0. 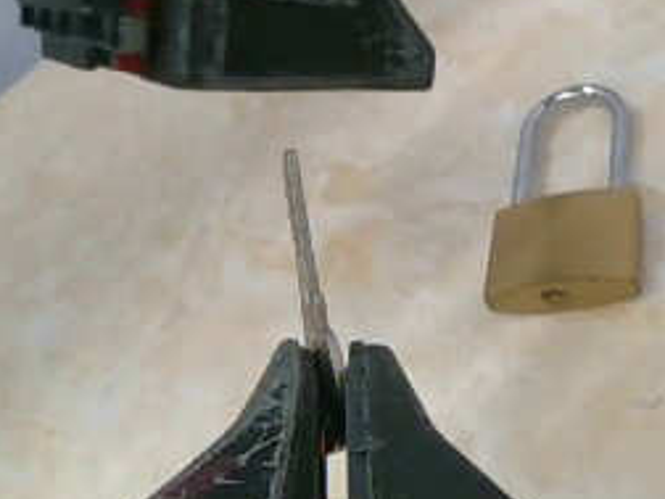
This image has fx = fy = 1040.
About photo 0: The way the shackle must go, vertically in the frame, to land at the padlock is down.
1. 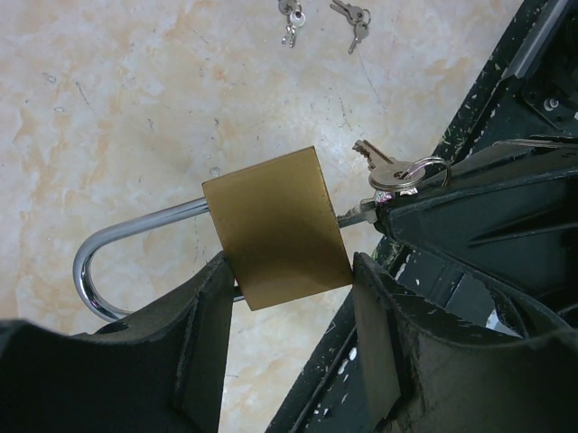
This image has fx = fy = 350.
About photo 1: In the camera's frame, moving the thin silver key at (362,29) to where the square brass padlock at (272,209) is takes 7.2 cm to the left, 17.3 cm down and 19.7 cm back.
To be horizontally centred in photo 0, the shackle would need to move left.
